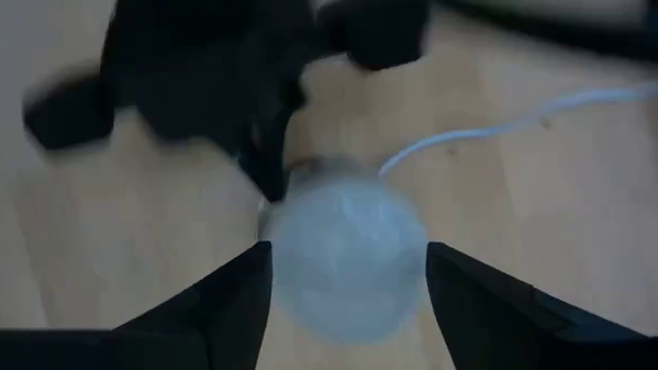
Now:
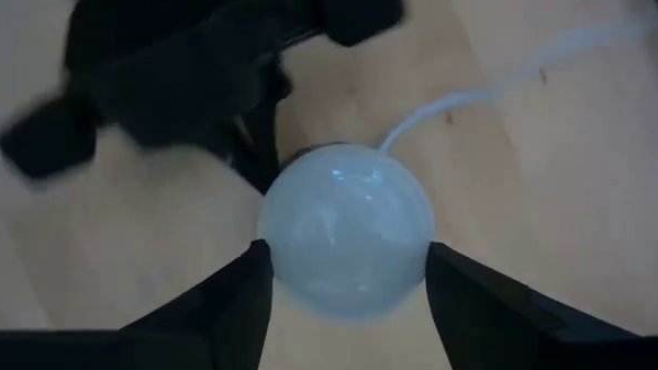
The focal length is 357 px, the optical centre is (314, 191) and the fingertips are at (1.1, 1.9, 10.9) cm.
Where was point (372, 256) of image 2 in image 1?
[371, 277]
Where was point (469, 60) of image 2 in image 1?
[480, 101]
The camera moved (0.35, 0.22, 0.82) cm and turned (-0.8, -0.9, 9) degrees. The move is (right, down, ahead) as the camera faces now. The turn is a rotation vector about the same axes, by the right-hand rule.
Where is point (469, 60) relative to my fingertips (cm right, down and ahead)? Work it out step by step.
In image 1: (480, 101)
Lens distortion: small
Corrected for the turn = (480, 101) rotated by (0.8, 0.9, -9) degrees = (471, 69)
Parallax in y = 69 - 60 = 9 px, too small to triangulate
Depth by eye ~ 24.9 cm
Right of the camera = (x - centre x) * depth / focal length = (469 - 314) * 24.9 / 357 = 10.8 cm
Down from the camera = (y - centre y) * depth / focal length = (60 - 191) * 24.9 / 357 = -9.1 cm
Offset = (right, down, depth) - fingertips = (10.8, -9.1, 24.9) - (1.1, 1.9, 10.9) = (9.7, -11.0, 14.0) cm
Between the fingers? no
